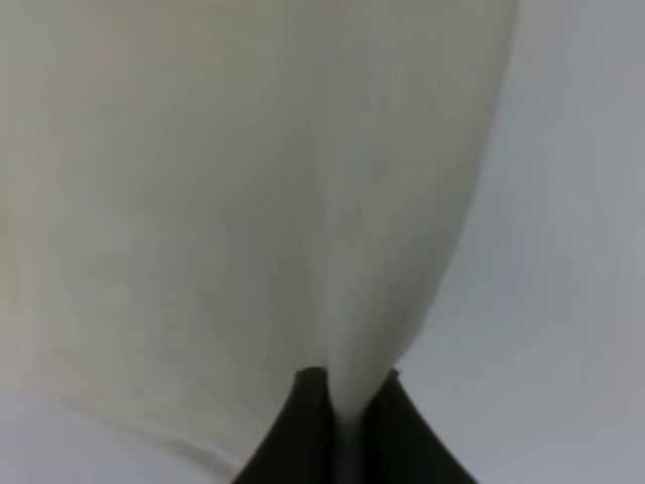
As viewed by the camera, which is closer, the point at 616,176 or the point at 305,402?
the point at 305,402

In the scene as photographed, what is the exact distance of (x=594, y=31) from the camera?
5.57 inches

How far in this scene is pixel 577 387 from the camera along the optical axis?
0.170m

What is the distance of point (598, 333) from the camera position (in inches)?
6.49

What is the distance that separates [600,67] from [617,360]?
7.8 centimetres

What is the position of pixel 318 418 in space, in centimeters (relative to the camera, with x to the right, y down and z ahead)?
(-0.2, 2.8, 9.8)

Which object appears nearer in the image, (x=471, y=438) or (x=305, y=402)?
(x=305, y=402)

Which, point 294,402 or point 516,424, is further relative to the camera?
point 516,424

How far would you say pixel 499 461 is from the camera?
0.176m

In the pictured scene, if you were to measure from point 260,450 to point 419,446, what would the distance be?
0.023m

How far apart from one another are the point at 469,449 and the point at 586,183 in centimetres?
8.1

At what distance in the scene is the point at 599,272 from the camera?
158mm

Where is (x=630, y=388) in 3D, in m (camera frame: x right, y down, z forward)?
(0.083, 0.039, 0.169)

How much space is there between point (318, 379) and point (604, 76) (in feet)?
0.316

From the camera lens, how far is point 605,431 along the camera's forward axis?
0.173 metres

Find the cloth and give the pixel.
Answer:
(253, 202)

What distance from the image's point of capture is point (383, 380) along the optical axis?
0.115 meters

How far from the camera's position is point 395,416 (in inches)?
3.90
